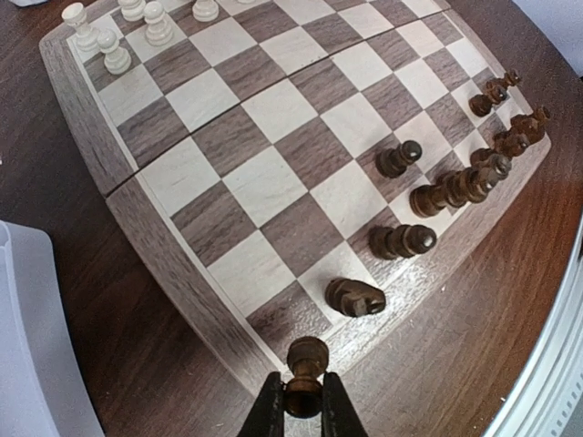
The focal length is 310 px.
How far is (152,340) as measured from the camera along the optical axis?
15.0 centimetres

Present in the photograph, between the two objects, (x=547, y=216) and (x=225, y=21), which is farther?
(x=547, y=216)

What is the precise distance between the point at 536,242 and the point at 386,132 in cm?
16.9

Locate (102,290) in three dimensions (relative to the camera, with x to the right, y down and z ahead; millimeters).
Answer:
(-113, 36, 148)

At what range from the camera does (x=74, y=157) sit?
0.501 feet

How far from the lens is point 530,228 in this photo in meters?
0.204

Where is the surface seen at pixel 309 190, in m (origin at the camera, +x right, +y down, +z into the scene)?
(0.005, -0.018, 0.149)

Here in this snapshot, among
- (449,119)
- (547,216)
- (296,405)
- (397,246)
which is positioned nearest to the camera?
(296,405)

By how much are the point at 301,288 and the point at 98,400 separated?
144mm

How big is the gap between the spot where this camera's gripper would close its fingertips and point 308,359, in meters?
0.012

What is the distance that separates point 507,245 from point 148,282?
0.247 m

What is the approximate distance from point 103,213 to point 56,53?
0.378 ft

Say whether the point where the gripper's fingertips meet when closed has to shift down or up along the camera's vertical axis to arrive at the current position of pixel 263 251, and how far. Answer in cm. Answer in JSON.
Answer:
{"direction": "up", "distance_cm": 4.2}

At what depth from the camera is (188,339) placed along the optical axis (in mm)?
153

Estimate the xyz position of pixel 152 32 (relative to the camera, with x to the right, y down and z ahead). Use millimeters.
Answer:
(-83, -110, 136)

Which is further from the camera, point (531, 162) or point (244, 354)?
point (531, 162)

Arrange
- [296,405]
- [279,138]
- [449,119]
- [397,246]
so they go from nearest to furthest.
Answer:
[296,405], [397,246], [279,138], [449,119]

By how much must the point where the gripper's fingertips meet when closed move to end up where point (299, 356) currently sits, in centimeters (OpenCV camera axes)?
(-0.1, -0.6, 1.3)

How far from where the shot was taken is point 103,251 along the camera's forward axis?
15.1cm

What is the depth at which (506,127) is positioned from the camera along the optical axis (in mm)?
182

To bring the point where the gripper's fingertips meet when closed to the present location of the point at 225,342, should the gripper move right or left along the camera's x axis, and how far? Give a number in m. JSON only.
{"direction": "left", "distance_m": 0.036}

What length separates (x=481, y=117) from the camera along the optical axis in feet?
0.581

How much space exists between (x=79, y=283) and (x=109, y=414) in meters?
0.082

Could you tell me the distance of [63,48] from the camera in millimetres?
134

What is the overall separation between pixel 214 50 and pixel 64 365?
196mm

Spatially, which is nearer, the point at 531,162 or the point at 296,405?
the point at 296,405

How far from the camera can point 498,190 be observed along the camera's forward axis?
0.565ft
